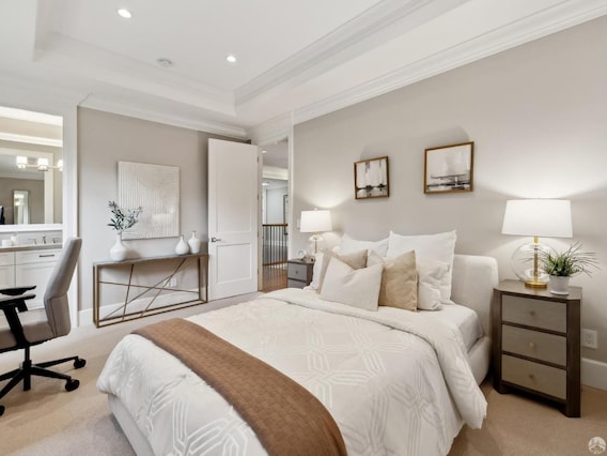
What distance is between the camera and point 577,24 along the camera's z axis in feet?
6.82

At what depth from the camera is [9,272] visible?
3.82m

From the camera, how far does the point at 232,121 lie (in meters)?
4.66

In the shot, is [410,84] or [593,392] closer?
[593,392]

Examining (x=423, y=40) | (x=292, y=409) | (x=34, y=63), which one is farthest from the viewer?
(x=34, y=63)

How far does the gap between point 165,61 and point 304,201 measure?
2200mm

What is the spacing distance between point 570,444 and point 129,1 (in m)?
4.09

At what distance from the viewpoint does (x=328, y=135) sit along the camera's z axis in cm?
380

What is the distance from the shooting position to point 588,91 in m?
2.05

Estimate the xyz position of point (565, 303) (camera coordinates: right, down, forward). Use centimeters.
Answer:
(159, 46, 180)

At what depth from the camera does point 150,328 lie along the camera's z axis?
190cm

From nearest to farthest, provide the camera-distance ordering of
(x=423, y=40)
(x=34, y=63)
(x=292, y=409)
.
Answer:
(x=292, y=409)
(x=423, y=40)
(x=34, y=63)

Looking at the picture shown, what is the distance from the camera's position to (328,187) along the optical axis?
12.6ft

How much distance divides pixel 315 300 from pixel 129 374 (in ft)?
3.93

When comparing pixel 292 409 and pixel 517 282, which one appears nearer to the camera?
pixel 292 409

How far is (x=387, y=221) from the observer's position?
3232 mm

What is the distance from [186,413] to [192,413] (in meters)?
0.04

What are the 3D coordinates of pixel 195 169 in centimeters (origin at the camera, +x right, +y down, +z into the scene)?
(-158, -86, 464)

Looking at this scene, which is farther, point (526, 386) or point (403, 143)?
point (403, 143)

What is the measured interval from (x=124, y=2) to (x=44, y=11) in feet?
2.11

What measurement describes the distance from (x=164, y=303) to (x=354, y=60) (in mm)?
3856

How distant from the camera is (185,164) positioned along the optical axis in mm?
4536

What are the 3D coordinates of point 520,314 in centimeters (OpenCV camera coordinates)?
(145, 57, 198)
